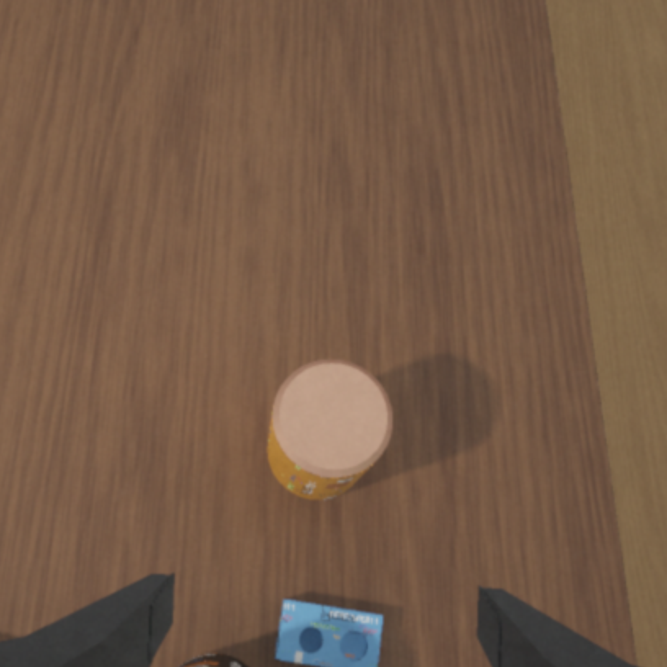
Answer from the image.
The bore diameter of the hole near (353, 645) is 0.019 metres.
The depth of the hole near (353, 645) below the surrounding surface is 0.006 metres.
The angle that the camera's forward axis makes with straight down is 22°.
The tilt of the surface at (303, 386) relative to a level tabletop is 1°.
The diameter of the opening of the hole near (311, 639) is 0.016 metres.
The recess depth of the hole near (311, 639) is 0.013 metres.
